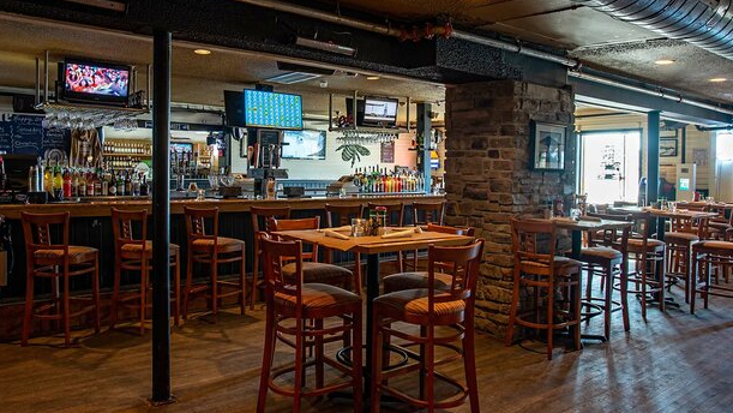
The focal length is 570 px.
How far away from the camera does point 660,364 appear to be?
15.4 feet

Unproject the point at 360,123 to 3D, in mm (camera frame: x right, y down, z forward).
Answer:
(-102, -1345, 9158)

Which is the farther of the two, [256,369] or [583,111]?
[583,111]

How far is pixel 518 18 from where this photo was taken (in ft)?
15.6

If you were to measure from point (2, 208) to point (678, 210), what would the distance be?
8.00 m

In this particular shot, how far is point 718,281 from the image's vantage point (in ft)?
26.5

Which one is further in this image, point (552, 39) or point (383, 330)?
point (552, 39)

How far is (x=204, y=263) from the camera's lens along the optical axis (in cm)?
610

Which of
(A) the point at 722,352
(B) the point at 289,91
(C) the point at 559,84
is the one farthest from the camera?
(B) the point at 289,91

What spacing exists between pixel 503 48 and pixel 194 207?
3332 millimetres

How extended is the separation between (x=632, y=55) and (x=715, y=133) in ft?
22.0

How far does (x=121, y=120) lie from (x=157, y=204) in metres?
4.86

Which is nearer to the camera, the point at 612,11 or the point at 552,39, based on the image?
the point at 612,11

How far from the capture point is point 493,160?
5.58 metres

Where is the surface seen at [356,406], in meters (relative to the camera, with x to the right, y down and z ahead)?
(-0.06, 1.19, 3.45)

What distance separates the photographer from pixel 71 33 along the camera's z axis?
5.60 meters

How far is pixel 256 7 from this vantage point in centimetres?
404

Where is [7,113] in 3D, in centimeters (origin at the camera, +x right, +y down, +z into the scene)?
(-665, -172, 1024)

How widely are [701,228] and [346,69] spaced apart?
500cm

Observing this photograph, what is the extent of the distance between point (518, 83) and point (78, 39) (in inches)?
180

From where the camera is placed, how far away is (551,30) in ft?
16.8

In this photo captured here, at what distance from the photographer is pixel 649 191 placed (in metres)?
9.95

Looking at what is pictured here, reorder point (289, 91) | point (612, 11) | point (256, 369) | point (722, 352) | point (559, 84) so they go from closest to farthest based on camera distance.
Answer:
point (612, 11) < point (256, 369) < point (722, 352) < point (559, 84) < point (289, 91)
